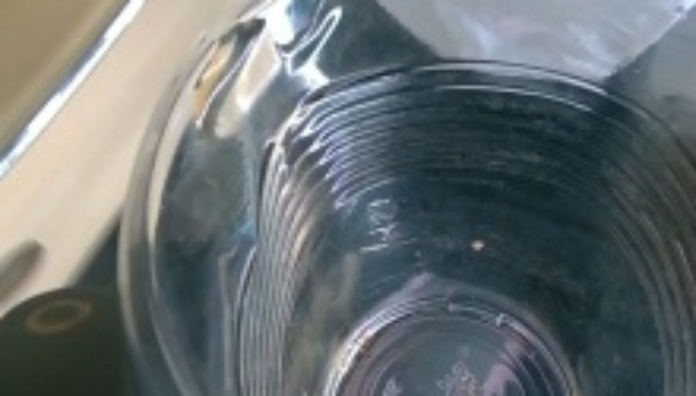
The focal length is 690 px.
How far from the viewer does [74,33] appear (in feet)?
0.432

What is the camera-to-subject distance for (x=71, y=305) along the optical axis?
3.02 inches

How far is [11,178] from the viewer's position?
36.4 centimetres

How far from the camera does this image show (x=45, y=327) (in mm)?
74

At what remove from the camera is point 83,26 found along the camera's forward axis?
0.132 meters

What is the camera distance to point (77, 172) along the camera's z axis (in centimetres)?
42.0

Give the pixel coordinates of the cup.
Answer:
[514,277]

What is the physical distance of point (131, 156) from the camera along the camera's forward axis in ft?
1.558

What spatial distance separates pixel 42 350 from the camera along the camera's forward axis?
71 mm
